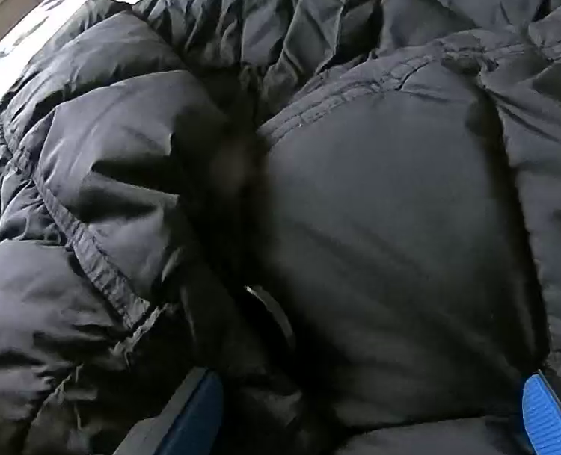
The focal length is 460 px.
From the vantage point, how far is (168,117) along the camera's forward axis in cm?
14.7

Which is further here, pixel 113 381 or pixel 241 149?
pixel 241 149

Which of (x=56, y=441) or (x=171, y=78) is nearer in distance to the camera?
(x=56, y=441)

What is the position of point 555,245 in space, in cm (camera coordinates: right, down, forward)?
(6.4, 0.4, 9.4)

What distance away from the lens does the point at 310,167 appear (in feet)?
0.412

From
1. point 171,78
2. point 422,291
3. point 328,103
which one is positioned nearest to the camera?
point 422,291

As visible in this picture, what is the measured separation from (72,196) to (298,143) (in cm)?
7.7

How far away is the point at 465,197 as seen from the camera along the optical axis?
0.102m

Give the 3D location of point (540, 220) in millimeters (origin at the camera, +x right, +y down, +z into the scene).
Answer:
(61, -2, 97)

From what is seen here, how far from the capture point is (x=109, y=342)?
4.57 inches

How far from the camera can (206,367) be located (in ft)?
0.382

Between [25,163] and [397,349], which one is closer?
[397,349]

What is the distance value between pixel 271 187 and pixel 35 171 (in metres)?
0.108

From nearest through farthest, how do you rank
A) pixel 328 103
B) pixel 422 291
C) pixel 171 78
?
1. pixel 422 291
2. pixel 328 103
3. pixel 171 78

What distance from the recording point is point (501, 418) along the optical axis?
9.6cm

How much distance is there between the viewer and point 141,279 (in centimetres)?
12.0

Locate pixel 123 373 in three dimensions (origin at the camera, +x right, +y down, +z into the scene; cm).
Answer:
(-4.3, 3.8, 11.5)

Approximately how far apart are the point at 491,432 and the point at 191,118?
0.420 ft

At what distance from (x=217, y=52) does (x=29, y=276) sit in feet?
0.744

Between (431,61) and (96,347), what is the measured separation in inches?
4.97

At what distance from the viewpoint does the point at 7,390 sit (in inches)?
4.29

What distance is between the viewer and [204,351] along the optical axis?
0.381 ft

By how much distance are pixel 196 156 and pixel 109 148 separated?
31 millimetres
